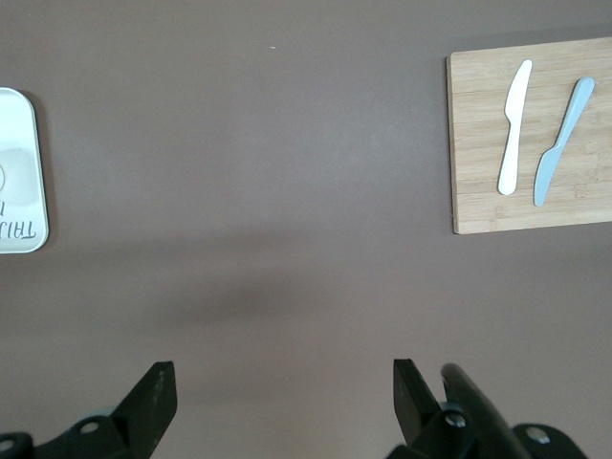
Looking at this photo, what's the depth of point 101,395? Use a full sentence. Seen from the camera, point 101,395 lies at a depth of 54.5 cm.
From the camera, how far is the board? Use a full sentence. Relative to the camera, the board sits at a depth of 48.6 cm.
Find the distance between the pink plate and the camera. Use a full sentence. I don't see the pink plate anywhere in the frame.
